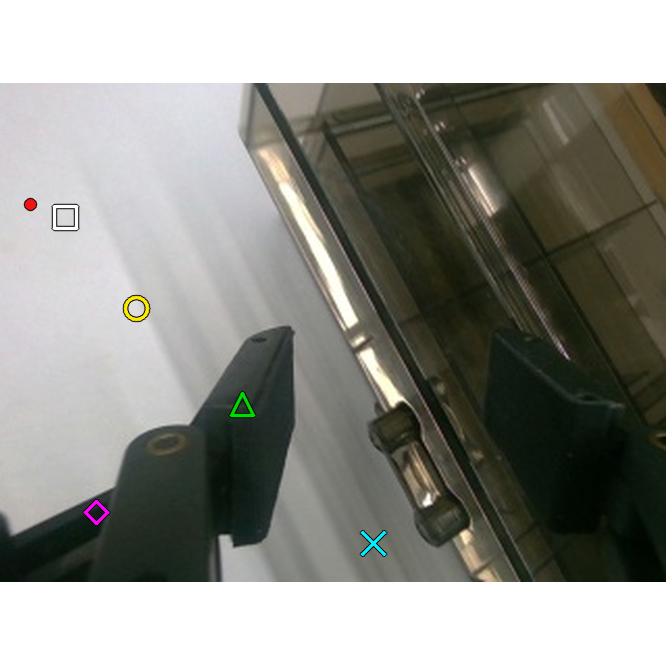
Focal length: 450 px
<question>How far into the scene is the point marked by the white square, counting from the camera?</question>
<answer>Approximately 19.3 centimetres.</answer>
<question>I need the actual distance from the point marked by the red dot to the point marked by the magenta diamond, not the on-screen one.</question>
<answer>Approximately 17.8 centimetres.</answer>
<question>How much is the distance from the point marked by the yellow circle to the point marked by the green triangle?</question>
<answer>Approximately 13.8 centimetres.</answer>
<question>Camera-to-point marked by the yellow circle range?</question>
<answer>Approximately 19.1 centimetres.</answer>
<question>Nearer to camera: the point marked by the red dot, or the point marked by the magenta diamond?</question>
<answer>The point marked by the magenta diamond.</answer>
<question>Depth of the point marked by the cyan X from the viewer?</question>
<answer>Approximately 19.1 centimetres.</answer>
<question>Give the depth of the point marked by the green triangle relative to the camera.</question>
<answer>Approximately 7.3 centimetres.</answer>
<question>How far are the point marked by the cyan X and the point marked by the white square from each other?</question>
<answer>Approximately 19.0 centimetres.</answer>
